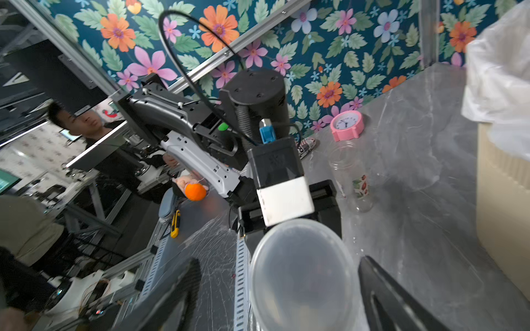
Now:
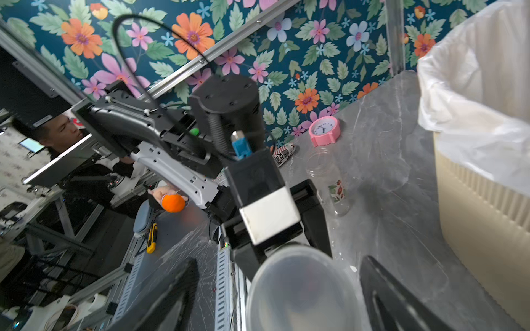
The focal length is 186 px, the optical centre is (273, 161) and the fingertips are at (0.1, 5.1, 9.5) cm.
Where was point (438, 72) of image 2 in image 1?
[492, 56]
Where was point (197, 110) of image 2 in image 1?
[226, 103]
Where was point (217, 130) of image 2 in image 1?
[245, 120]
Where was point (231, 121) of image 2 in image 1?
[258, 113]
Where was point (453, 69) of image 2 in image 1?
[508, 54]
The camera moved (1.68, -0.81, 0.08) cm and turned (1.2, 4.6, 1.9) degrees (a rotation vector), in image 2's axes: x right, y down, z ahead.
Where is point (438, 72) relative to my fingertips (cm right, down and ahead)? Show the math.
Same point in image 1: (492, 56)
Lens distortion: small, but non-square pixels can throw off triangulation
Depth by eye ≈ 17.7 cm
Right of the camera ≈ 15.7 cm
Down from the camera ≈ -8.0 cm
Offset = (right, down, depth) − fingertips = (15.7, -8.0, 17.7) − (0.1, 5.1, 9.5) = (15.6, -13.1, 8.2) cm
Would the fingertips close on that exact spot? no
